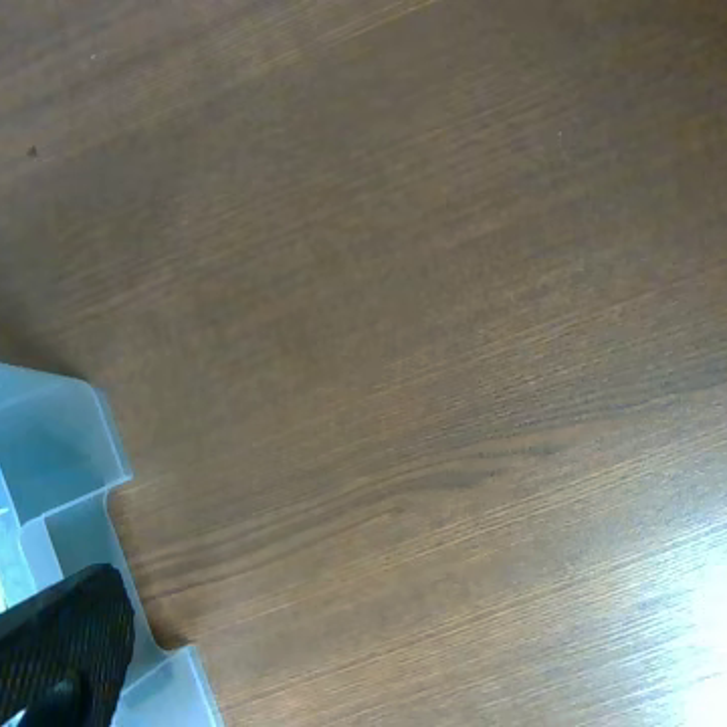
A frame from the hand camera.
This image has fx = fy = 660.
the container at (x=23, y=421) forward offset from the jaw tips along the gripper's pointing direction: 18.1 cm.
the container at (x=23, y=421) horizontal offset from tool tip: 18.9 cm to the left.
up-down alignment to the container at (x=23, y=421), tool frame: 7.5 cm down.
